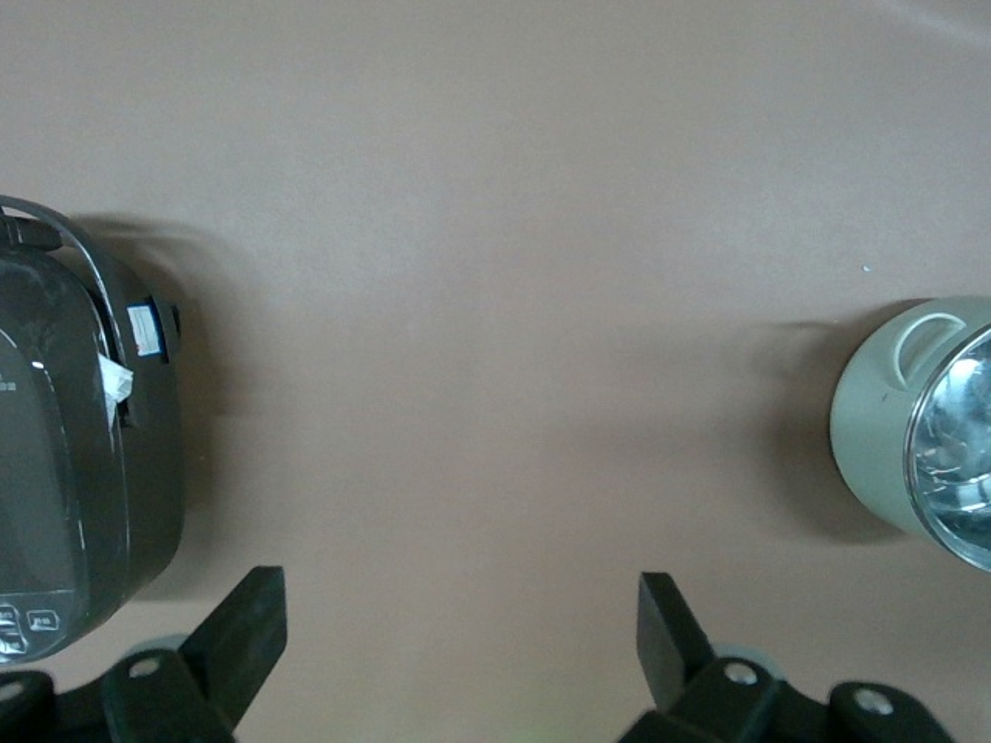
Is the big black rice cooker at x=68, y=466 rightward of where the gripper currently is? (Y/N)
N

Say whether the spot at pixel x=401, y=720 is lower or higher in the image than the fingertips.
lower

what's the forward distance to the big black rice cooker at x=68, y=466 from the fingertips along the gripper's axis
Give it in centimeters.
~29.2 cm

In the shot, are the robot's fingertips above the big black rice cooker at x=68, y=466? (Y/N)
N

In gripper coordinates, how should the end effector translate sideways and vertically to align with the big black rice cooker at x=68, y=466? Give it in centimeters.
left: 32.3 cm, down: 3.2 cm

